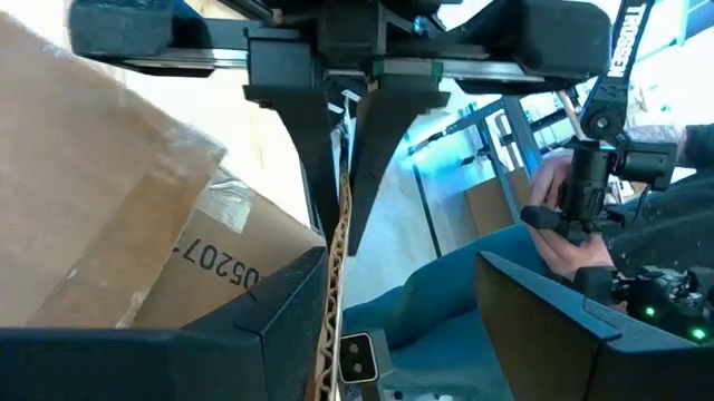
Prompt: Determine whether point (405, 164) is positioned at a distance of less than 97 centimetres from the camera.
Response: no

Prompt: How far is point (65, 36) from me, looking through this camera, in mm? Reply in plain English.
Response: From the viewpoint of this photo, point (65, 36) is 275 millimetres away.

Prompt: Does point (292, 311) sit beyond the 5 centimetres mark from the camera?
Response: yes

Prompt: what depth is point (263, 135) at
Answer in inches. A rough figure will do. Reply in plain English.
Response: Measured from the camera, point (263, 135) is 16 inches away.

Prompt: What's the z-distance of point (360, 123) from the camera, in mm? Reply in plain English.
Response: The range from the camera to point (360, 123) is 152 millimetres.

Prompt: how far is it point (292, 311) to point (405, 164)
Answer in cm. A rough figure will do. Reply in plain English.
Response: Measured in 3D, the distance from point (292, 311) to point (405, 164) is 213 centimetres.

